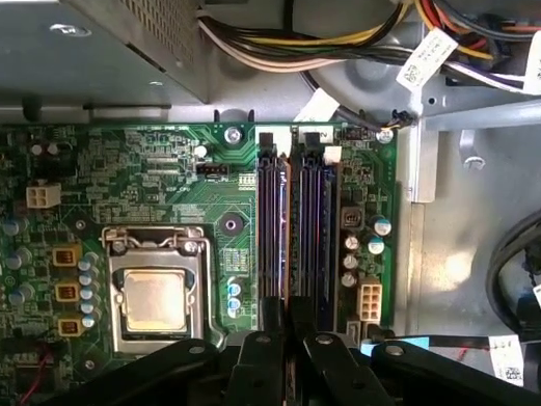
- depth at the point at (58, 343): 20.8 cm
- the square metal processor socket at (154, 296) depth from viewpoint: 20.1 cm
- farther target (the point at (252, 357), the point at (342, 281)): the point at (342, 281)
- real distance the square metal processor socket at (154, 296) to the point at (526, 246): 19.1 cm
